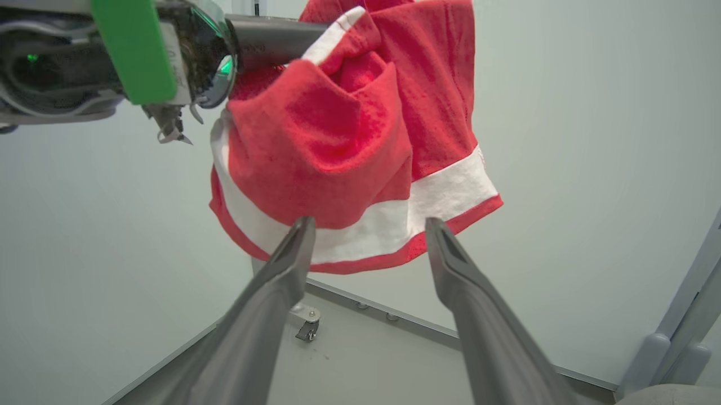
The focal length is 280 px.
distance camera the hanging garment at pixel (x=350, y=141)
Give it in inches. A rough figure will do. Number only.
5
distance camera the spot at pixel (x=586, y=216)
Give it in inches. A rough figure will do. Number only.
20
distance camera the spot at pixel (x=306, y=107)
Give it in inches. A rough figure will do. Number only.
5
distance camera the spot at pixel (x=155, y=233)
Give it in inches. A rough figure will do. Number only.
20
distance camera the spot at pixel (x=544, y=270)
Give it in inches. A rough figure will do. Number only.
22
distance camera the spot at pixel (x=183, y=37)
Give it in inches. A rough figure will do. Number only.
5
